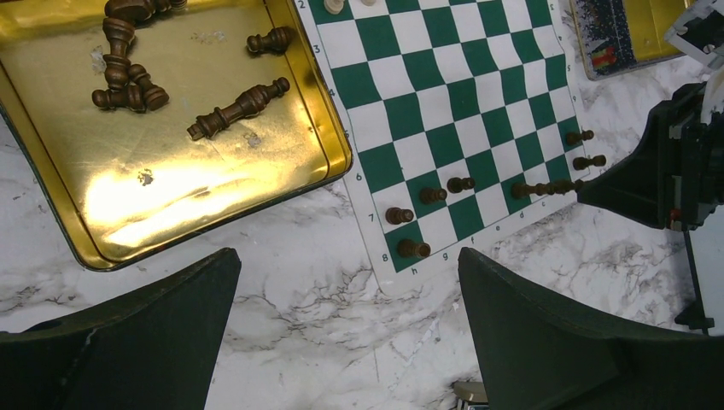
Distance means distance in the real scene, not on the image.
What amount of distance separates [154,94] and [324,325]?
20.8cm

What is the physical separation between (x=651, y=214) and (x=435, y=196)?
0.18 meters

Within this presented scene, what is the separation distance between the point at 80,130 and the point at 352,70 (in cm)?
20.1

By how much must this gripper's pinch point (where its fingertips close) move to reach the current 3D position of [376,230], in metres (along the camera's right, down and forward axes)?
(0.017, -0.001, 0.175)

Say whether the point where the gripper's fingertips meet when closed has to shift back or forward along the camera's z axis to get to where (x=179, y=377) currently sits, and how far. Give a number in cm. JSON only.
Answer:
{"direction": "back", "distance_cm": 4.8}

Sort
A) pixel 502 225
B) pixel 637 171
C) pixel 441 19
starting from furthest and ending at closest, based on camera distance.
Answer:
1. pixel 502 225
2. pixel 441 19
3. pixel 637 171

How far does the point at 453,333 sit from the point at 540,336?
29.7 centimetres

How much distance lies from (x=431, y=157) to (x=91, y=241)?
0.897ft

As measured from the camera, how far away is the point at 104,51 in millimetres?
238

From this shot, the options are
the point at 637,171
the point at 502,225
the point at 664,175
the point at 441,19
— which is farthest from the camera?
the point at 502,225

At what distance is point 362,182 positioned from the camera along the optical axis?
318 mm

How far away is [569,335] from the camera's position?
0.07 meters

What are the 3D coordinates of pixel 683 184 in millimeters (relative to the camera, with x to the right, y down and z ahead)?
(229, -18, 264)

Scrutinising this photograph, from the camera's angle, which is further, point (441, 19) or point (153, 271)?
point (441, 19)

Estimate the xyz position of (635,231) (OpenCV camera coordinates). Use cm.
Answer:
(36.6, 3.0, 49.5)

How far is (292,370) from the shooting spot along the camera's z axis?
11.40 inches

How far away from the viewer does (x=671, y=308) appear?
52.9 centimetres

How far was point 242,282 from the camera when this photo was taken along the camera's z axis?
275 mm

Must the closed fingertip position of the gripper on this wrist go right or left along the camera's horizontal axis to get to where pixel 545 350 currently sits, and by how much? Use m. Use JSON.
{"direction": "right", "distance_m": 0.046}

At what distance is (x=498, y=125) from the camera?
38.9cm

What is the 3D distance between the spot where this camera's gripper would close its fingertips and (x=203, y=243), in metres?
0.16

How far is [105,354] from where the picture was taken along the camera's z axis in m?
0.07

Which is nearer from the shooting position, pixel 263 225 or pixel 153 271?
pixel 153 271

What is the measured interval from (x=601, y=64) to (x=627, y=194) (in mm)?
210

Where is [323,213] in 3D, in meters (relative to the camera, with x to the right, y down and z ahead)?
(-0.035, 0.003, 0.304)

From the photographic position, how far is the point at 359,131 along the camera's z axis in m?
0.32

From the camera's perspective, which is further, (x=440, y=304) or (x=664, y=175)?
(x=440, y=304)
